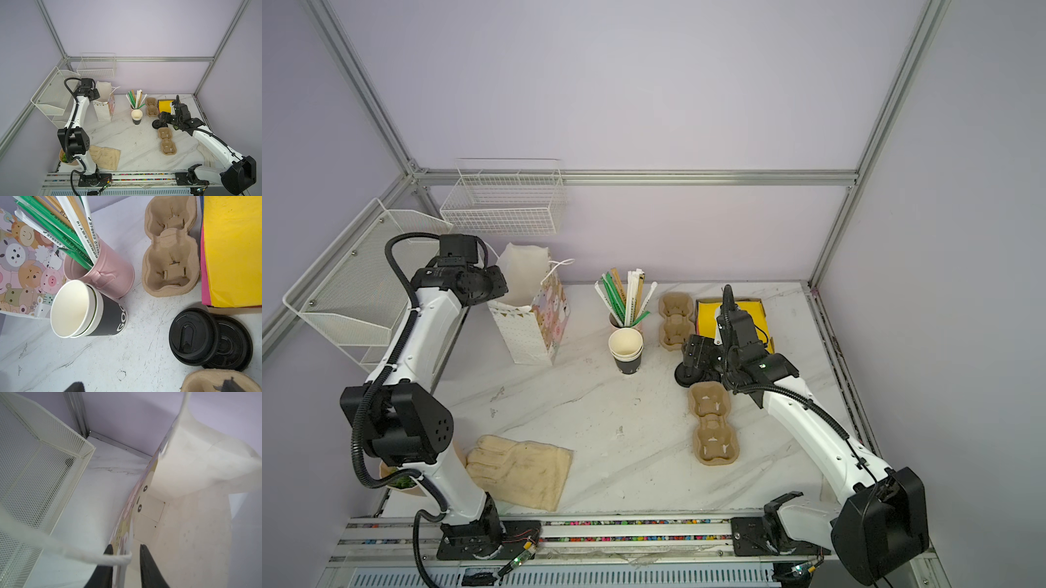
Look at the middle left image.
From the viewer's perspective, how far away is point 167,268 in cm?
31.6

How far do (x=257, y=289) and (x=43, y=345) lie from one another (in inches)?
20.98

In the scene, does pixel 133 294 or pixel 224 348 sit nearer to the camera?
pixel 224 348

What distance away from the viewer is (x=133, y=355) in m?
0.317

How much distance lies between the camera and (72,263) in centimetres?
34.3

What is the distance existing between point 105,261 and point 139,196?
0.837ft

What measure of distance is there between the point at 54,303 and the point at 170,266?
0.223 meters

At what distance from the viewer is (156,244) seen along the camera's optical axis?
30.6 cm

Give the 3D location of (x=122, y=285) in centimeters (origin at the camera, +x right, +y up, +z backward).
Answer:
(-1.6, 1.6, -34.7)

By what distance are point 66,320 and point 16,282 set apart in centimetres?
20.1

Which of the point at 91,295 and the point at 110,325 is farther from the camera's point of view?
the point at 110,325

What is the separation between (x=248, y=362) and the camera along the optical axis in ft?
0.668

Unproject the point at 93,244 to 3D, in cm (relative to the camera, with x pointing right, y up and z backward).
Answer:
(-6.4, 8.2, -29.2)

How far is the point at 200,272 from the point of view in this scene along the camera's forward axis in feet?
0.788

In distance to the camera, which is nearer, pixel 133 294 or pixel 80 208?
pixel 80 208

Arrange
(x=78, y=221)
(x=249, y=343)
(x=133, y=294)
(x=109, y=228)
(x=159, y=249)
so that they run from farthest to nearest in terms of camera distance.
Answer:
(x=109, y=228), (x=133, y=294), (x=159, y=249), (x=78, y=221), (x=249, y=343)

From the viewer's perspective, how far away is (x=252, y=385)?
0.546 ft

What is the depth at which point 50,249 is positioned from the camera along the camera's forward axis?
477 millimetres

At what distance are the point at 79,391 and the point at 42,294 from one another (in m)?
0.421

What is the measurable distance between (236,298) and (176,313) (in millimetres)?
116

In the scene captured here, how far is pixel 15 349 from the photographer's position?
0.552 metres

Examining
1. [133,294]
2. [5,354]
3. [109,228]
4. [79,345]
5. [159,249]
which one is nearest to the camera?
[159,249]

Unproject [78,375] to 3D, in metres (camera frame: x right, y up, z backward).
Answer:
(-0.121, -0.180, -0.380)
